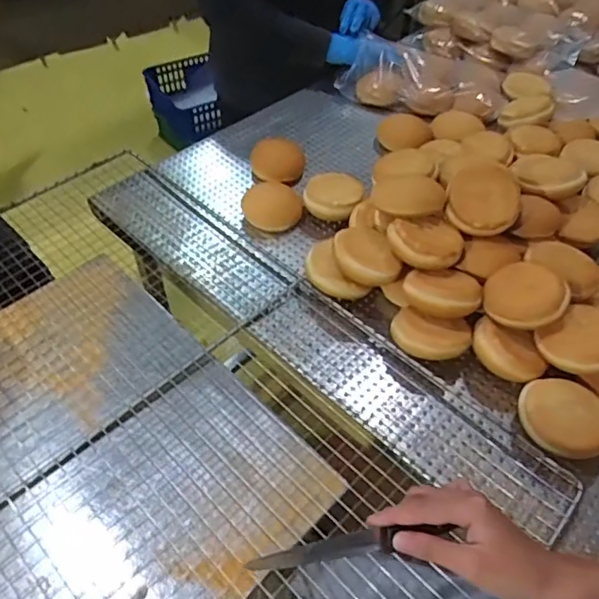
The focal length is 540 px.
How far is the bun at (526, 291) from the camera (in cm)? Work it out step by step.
Edge pixels: (483, 295), (570, 295)
Actual size ~ 10.7 cm
Size in the image = 570 - 483 = 87 px
Distance = focal length * actual size / size in the image = 540 * 10.7 / 87 = 66.4 cm
